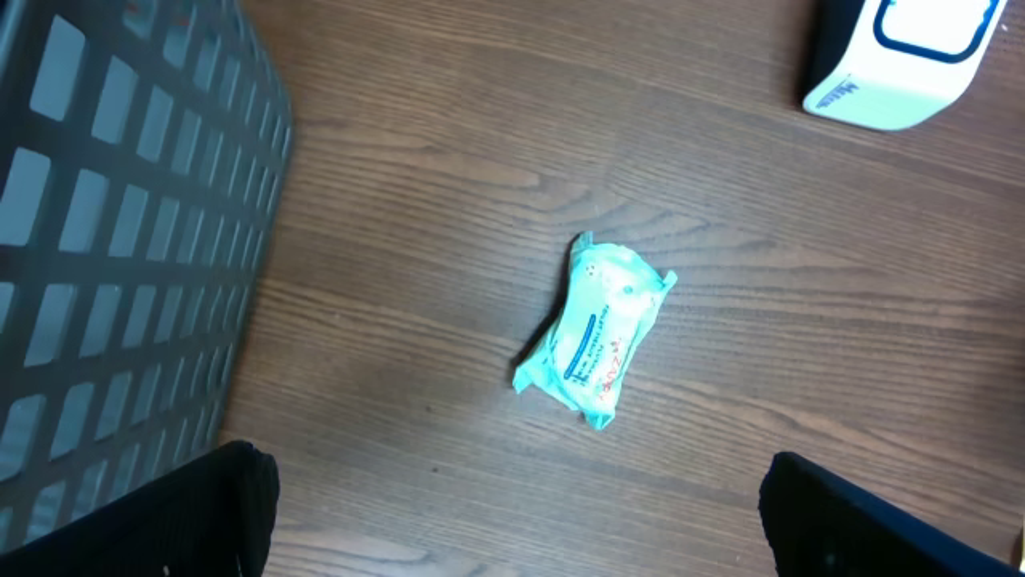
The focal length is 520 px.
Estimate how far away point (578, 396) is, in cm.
35.6
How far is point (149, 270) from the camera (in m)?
0.217
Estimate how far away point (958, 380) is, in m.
0.405
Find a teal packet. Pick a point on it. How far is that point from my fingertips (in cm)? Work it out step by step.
Where the fingertips would meet: at (510, 474), depth ~ 9.5 cm
Teal packet: at (574, 366), depth ~ 35.3 cm
Ahead = object depth - fingertip depth = 35.3 - 9.5 = 25.8 cm
Right of the fingertips ~ 4.1 cm
Down from the fingertips ~ 1.7 cm
Straight-line distance = sqrt(ahead**2 + right**2 + down**2) = sqrt(25.8**2 + 4.1**2 + 1.7**2) = 26.2 cm
